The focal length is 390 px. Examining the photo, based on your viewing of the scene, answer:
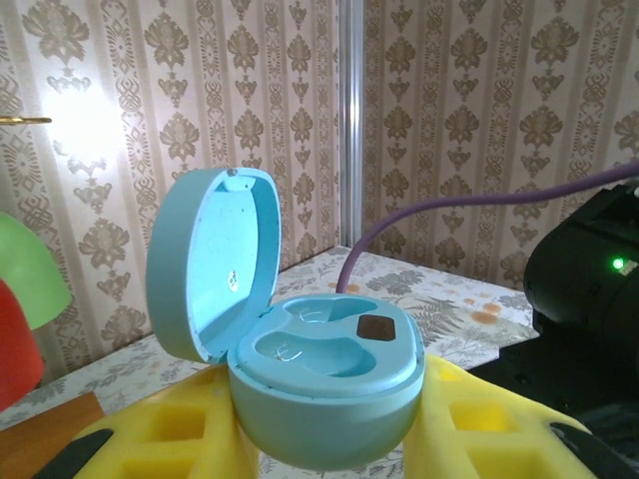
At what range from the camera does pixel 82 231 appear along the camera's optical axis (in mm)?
522

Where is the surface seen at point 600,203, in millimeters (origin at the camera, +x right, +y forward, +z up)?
(140, 194, 19)

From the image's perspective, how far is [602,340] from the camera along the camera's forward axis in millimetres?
166

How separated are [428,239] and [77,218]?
0.674 meters

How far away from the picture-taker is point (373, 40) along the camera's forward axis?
32.68 inches

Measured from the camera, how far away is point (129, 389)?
493 millimetres

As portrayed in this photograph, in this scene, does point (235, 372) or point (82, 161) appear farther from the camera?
point (82, 161)

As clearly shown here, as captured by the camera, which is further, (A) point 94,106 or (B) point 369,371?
(A) point 94,106

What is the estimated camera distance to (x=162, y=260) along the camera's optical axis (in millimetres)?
64

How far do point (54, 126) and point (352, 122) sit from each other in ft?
1.941

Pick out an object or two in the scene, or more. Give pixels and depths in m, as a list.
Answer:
- pale blue charging case (329,383): 0.064 m

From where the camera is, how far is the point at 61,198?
0.495m

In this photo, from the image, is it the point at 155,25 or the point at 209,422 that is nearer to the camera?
the point at 209,422

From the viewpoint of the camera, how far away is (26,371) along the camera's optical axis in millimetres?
254

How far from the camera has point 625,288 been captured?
0.157m

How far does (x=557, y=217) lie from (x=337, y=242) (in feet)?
1.605

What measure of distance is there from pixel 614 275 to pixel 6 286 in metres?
0.347

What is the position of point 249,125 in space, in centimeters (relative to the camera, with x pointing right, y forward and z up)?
(-13.4, 70.8, 20.9)
